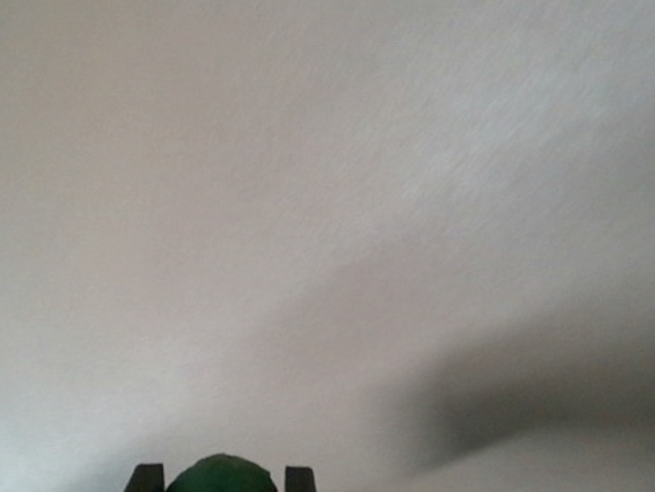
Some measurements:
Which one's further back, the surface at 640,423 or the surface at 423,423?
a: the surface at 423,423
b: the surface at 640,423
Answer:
a
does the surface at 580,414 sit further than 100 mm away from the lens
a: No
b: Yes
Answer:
b
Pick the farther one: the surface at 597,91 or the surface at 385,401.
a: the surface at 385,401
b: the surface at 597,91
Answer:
a
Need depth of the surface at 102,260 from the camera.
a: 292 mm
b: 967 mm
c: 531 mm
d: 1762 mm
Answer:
a
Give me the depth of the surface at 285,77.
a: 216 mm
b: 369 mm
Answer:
a
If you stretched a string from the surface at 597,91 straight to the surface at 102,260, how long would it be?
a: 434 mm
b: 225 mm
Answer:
b
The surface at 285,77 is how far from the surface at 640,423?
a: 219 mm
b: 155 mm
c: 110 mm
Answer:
b
